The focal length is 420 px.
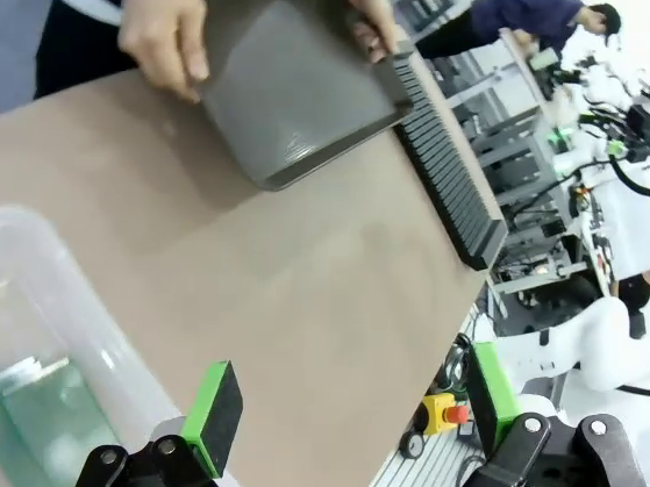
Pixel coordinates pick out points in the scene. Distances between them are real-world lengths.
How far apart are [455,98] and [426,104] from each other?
1.664m

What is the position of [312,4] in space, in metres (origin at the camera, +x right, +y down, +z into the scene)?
(-0.017, -0.359, 0.564)

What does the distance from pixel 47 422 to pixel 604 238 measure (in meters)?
2.857

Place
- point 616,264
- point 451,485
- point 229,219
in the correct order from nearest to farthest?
point 229,219 → point 451,485 → point 616,264

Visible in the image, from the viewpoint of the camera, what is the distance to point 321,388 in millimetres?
501

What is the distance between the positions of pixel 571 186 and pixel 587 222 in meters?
0.250

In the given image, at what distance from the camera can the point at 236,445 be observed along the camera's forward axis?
1.323ft

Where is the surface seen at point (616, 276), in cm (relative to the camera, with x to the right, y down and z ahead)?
(176.7, 19.5, 212.6)

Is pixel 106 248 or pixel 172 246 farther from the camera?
pixel 172 246

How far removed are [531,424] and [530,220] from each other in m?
2.766

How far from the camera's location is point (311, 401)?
48.5 centimetres

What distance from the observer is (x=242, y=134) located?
0.432 meters

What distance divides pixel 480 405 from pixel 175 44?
38.7 cm

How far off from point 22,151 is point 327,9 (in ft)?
1.564

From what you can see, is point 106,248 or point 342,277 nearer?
point 106,248

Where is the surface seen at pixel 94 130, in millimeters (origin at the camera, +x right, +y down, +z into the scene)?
(-237, -117, 381)

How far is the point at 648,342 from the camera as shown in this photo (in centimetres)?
70.8

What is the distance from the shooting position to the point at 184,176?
0.445 m

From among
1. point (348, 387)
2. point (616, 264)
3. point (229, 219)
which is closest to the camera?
point (229, 219)

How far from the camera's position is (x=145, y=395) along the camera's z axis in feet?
0.874

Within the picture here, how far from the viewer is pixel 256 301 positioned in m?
0.469

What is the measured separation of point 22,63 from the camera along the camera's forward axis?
109.5 cm

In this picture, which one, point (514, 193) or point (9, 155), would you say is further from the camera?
point (514, 193)
